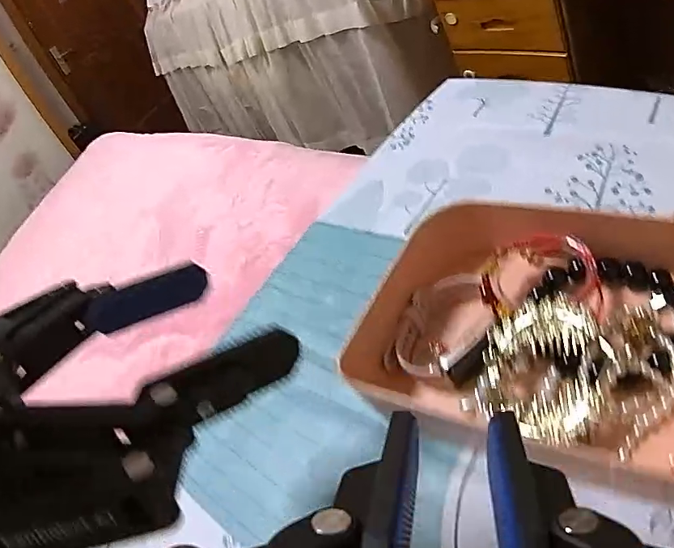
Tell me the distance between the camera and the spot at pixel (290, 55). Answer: 142.9 cm
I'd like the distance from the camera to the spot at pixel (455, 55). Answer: 116.2 cm
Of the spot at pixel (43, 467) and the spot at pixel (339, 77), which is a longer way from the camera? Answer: The spot at pixel (339, 77)
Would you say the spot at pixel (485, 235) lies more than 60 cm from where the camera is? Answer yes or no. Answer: No
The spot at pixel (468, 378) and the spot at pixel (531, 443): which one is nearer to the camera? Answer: The spot at pixel (531, 443)
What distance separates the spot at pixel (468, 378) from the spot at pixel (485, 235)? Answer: 9.0 cm
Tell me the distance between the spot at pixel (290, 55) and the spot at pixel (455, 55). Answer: 53.4 cm
